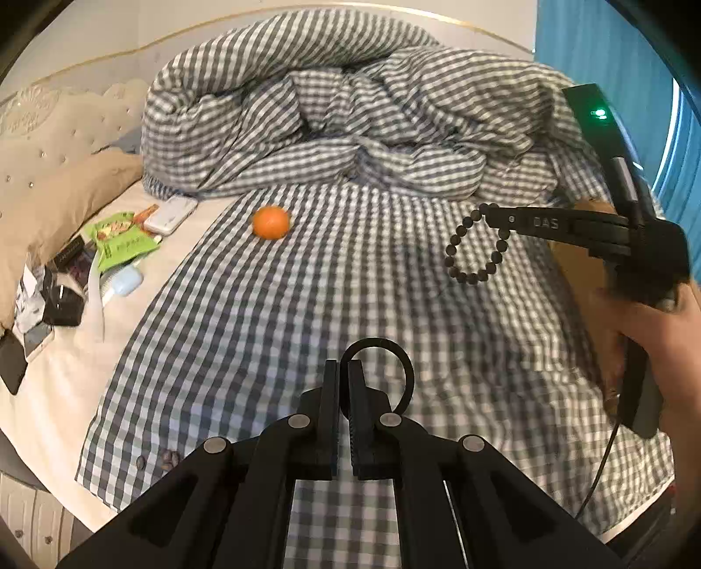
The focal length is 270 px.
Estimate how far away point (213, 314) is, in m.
0.272
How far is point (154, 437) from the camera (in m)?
0.172
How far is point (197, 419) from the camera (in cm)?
19.0
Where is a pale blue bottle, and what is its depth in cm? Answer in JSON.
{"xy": [125, 280], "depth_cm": 28.8}
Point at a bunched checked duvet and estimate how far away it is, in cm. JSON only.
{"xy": [350, 122], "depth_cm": 42.7}
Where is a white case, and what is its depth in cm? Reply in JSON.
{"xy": [171, 215], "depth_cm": 39.6}
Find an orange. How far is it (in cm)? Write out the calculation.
Position in the image: (272, 222)
Endpoints: (251, 223), (290, 223)
Size in the image = 290 − 251 = 39 px
Actual size ≈ 5.6 cm
Depth = focal length × actual size ÷ size in the image = 270 × 5.6 ÷ 39 = 38.8 cm
